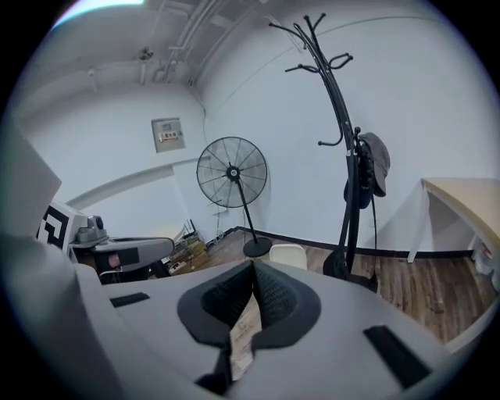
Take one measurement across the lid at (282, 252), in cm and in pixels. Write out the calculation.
Physical size ≈ 19.0 cm
Edge pixels: (270, 249), (306, 258)
Apparent size = √((306 − 270)² + (258 − 249)²) = 37 px
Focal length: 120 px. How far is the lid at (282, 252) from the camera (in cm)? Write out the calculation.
Distance from the camera = focal length × physical size ÷ apparent size = 120 × 19.0 ÷ 37 = 61.6 cm
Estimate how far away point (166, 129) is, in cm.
157.4
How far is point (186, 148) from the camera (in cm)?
184.6
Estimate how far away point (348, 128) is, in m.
0.394
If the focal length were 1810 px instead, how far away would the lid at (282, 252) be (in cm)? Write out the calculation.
Distance from the camera = focal length × physical size ÷ apparent size = 1810 × 19.0 ÷ 37 = 929.5 cm
